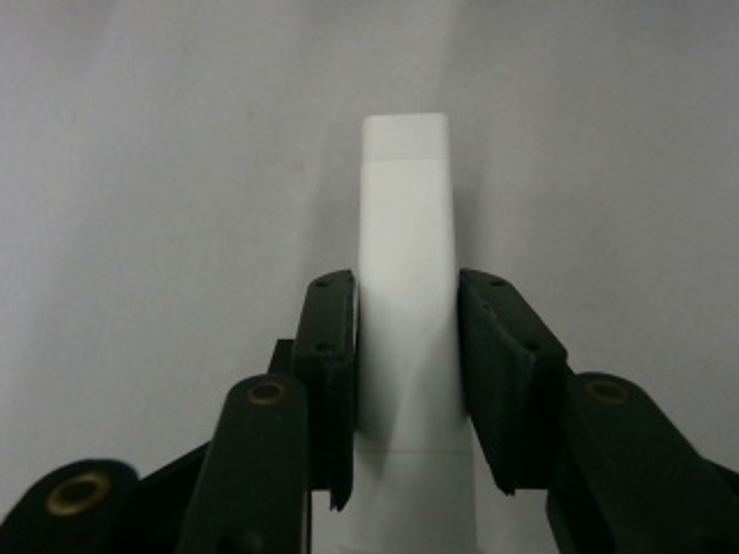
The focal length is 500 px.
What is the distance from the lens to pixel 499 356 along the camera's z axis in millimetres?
70

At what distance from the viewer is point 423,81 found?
0.15 m

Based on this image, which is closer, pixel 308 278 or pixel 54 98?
pixel 308 278

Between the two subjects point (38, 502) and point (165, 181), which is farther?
point (165, 181)

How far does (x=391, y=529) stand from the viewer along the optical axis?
0.07 meters

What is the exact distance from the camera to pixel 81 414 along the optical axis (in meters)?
0.14

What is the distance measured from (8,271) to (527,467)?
0.531 ft

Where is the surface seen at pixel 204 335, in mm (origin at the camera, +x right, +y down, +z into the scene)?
(-47, 17, 142)

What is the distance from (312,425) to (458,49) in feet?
0.42

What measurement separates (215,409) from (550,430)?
97mm

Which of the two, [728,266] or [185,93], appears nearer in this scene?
[728,266]

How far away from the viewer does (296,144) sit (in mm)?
152

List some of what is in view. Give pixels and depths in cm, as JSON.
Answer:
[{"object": "white marker", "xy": [405, 266], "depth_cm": 8.6}]

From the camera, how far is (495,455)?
71mm

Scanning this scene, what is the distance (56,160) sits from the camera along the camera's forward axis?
162mm

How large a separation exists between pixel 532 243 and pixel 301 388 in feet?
0.30

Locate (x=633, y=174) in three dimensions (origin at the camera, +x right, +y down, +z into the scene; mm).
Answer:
(72, -28, 137)

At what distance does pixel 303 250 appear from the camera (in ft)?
0.47
